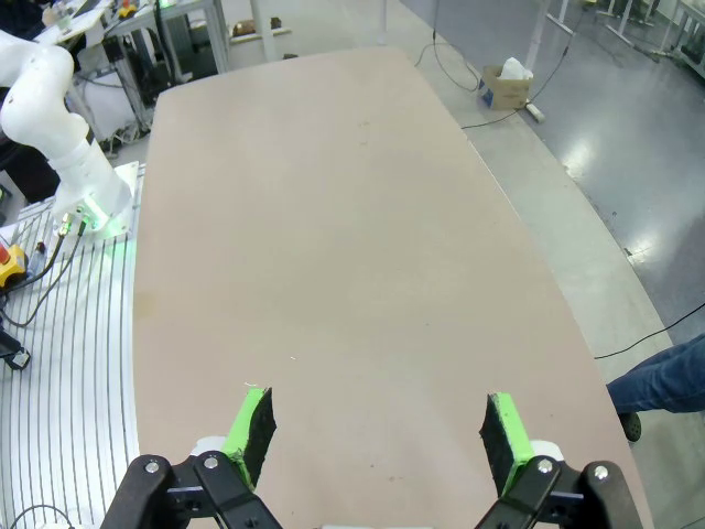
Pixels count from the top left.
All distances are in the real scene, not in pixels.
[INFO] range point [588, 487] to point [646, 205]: 2.44 m
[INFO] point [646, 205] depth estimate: 1.82 m
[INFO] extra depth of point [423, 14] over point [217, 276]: 2.52 m
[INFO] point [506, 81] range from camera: 2.05 m
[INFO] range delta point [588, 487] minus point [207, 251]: -0.50 m
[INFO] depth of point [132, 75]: 1.95 m
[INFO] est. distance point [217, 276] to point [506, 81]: 2.21 m
